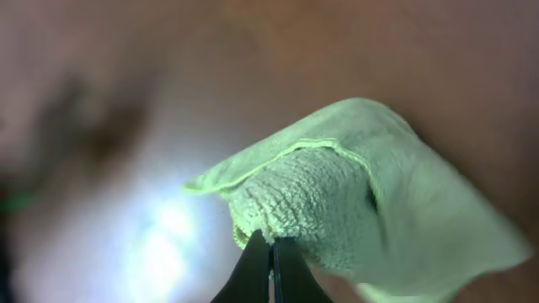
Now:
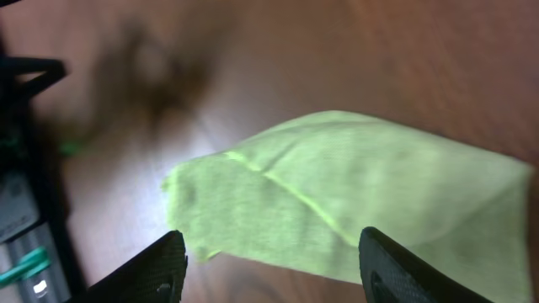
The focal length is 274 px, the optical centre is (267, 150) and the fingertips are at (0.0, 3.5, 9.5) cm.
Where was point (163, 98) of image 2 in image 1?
[102, 142]
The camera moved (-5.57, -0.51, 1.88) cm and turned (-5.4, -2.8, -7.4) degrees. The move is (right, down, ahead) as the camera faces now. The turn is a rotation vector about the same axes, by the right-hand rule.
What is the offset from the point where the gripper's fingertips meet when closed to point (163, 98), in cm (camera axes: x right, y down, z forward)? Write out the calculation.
In image 1: (102, 142)
Lens distortion: small
Without the rotation = (102, 142) rotated by (5.4, 2.8, 7.4) degrees = (122, 97)
Shift in x = 122 − 163 = -41 px
Pixels from centre = 122 − 267 = -145 px
Depth = (focal length × move right − pixels from centre × move ahead) ÷ shift = (274 × (-5.57) − (-145) × 1.88) ÷ (-41) = (-1526.18 − (-272.6)) ÷ (-41) = -1253.58 ÷ (-41) = 30.6 cm
Right of the camera = (x − centre x) × depth ÷ focal length = (163 − 267) × 30.6 ÷ 274 = -11.6 cm
Down from the camera = (y − centre y) × depth ÷ focal length = (98 − 150) × 30.6 ÷ 274 = -5.8 cm
From the fingertips = (right, down, depth) − fingertips = (-11.6, -5.8, 30.6) − (0.0, 3.5, 9.5) = (-11.6, -9.3, 21.1) cm
Would closing now pinch that exact spot? no
